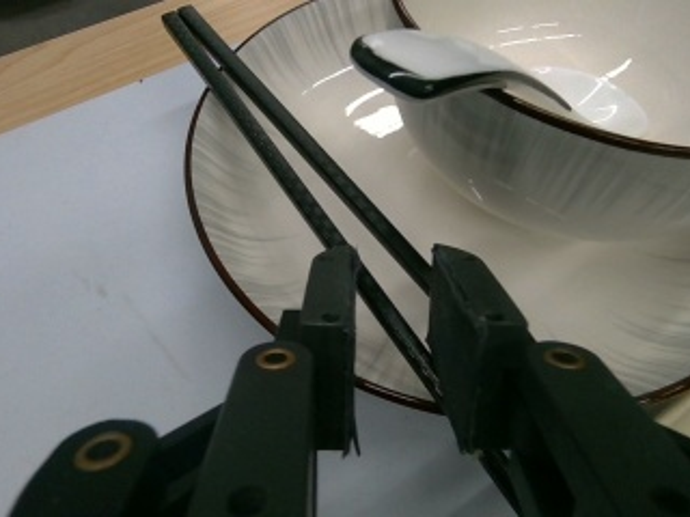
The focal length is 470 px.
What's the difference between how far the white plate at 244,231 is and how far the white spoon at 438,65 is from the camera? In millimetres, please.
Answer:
71 mm
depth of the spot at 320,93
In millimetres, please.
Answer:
183 mm
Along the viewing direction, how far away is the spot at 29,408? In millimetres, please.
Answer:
134 mm
